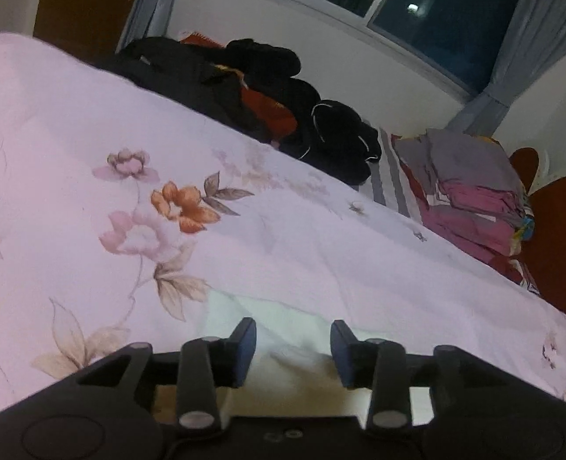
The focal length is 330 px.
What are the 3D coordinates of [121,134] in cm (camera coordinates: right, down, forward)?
(-16.0, -9.6, 28.6)

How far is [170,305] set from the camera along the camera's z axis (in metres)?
0.197

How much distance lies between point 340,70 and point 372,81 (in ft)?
0.608

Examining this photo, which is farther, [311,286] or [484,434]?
[311,286]

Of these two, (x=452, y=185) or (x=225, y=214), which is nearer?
(x=225, y=214)

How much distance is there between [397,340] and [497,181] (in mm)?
1285

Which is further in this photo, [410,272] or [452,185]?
[452,185]

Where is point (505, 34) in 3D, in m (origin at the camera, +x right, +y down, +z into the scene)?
(1.228, -1.137, 1.274)

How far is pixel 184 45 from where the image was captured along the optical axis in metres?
0.902

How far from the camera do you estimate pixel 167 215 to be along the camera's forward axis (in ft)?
0.793

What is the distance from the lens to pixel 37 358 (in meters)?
0.132

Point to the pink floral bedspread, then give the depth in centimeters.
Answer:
(82, 135), 26.1 centimeters

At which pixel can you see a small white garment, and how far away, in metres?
(289, 324), 0.224 metres

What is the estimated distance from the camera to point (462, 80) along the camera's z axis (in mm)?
1524

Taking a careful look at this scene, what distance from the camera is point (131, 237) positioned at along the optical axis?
0.216 meters

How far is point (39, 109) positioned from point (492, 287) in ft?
2.022

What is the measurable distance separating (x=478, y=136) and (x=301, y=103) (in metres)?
1.131

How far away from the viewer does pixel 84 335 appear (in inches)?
6.17

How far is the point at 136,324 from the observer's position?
0.581 ft
